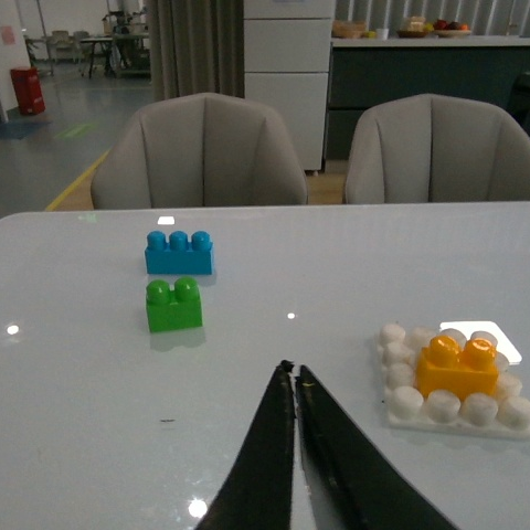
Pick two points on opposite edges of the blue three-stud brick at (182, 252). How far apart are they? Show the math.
True span ≈ 9.6 cm
Edge pixels: (145, 252), (212, 252)
Span in the image = 212 − 145 = 67 px
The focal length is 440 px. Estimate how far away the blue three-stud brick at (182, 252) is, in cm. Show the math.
Depth = focal length × true span / span in the image = 440 × 9.6 / 67 = 63.0 cm
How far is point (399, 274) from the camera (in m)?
0.653
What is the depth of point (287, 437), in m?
0.075
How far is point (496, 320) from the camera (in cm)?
54.6
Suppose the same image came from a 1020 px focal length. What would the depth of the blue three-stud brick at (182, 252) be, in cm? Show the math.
Depth = focal length × true span / span in the image = 1020 × 9.6 / 67 = 146.1 cm
